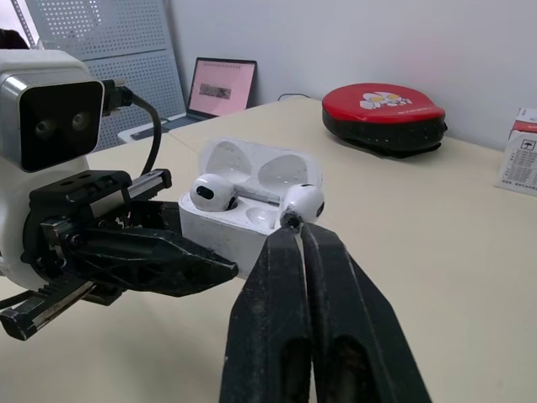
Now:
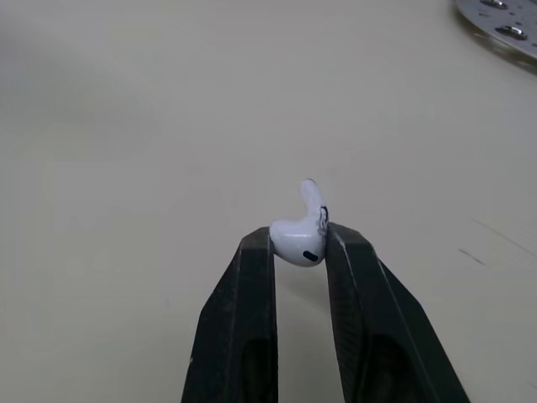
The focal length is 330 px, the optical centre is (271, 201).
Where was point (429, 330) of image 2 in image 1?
on the gripper
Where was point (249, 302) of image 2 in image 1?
on the gripper
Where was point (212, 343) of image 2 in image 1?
on the gripper
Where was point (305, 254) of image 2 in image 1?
moved
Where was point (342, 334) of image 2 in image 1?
on the gripper
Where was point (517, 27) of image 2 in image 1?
out of view
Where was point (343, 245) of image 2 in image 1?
on the gripper
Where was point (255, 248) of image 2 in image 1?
on the gripper
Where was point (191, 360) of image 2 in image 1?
on the gripper
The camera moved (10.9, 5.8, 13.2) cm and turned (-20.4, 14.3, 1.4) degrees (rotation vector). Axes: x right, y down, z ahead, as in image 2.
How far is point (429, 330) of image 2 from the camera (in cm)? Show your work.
In image 1: it moves with the camera, so can't triangulate
Estimated depth ≈ 6.1 cm
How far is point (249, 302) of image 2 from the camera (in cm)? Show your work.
In image 1: it moves with the camera, so can't triangulate
Estimated depth ≈ 6.5 cm
